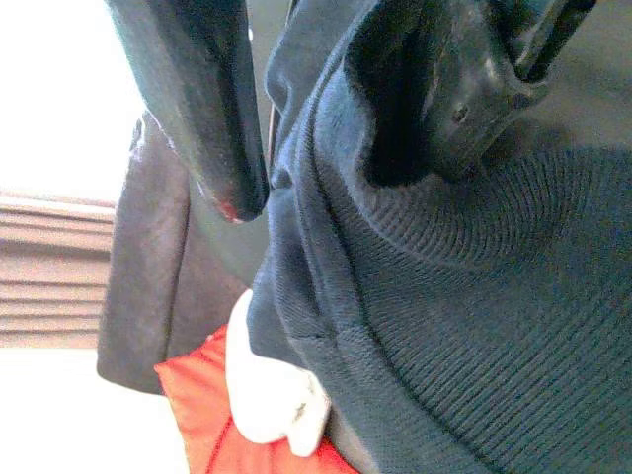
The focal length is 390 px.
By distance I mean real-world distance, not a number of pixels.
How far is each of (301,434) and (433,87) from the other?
1.890 feet

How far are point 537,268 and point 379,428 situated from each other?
41mm

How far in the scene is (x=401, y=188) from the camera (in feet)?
0.204

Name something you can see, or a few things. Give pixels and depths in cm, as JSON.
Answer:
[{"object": "garment", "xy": [473, 326], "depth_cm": 6.5}]

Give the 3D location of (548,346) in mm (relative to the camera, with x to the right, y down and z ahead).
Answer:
(36, 16, 60)

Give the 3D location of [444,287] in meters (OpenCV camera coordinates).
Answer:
(0.022, 0.008, 0.067)

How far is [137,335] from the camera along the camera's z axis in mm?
884

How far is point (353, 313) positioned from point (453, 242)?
2.4 cm

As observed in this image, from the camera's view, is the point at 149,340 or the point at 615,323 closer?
the point at 615,323

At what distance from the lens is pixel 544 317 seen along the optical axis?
0.061 metres

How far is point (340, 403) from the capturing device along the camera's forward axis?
81 mm

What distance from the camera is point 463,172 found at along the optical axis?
0.067 metres

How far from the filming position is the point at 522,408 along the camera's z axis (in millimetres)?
61

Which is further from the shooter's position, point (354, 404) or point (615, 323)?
point (354, 404)

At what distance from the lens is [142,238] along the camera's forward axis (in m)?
0.849

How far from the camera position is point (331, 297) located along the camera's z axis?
0.255 ft

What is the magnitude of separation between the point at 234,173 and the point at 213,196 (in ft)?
0.033
